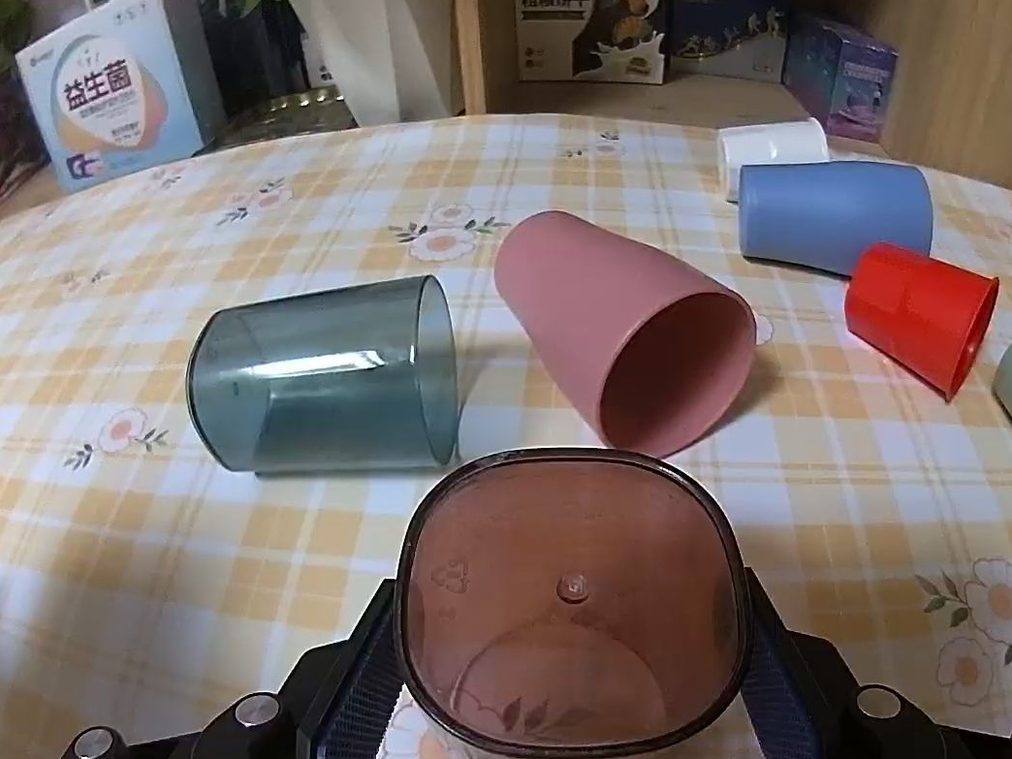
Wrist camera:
What does the pink cup at (x=640, y=310) measure across?
a) 13.1 centimetres b) 57.4 centimetres c) 6.3 centimetres d) 27.4 centimetres
c) 6.3 centimetres
How long does the pink cup at (x=640, y=310) measure from end to end?
a) 11.6 centimetres b) 24.2 centimetres c) 5.6 centimetres d) 50.2 centimetres
a) 11.6 centimetres
In the actual world, the red cup at (x=925, y=310) is how far from the white flowerpot at (x=381, y=30)?
a) 173.5 centimetres b) 46.9 centimetres c) 24.4 centimetres d) 90.2 centimetres
b) 46.9 centimetres
